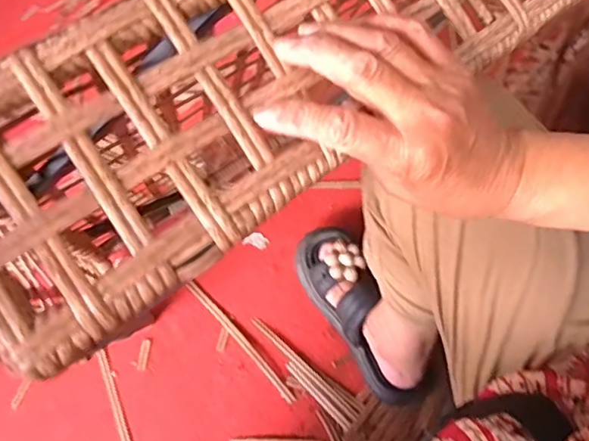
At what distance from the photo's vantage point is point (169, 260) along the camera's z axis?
288mm

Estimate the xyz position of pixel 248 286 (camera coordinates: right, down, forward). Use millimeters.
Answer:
(-61, 95, 893)

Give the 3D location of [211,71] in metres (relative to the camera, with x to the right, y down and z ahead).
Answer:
(-0.041, -0.078, 0.301)

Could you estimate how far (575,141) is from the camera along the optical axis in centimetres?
32.1

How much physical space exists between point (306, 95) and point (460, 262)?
0.737ft

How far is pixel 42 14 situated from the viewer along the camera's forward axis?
42.76 inches

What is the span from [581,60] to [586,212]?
343mm

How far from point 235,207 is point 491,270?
0.807 ft

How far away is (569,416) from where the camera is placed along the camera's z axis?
359mm

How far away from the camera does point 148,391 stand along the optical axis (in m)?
0.856

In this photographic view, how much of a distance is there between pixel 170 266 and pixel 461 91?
172mm

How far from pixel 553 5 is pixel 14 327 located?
13.64 inches

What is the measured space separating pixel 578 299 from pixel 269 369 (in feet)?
1.696

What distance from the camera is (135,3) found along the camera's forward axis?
11.87 inches

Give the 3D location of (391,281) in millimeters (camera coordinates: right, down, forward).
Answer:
(106, 63, 605)

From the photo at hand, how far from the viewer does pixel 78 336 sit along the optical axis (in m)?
0.279

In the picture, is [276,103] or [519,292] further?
[519,292]

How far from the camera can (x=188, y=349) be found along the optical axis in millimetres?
870

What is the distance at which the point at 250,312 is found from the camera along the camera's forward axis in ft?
2.885
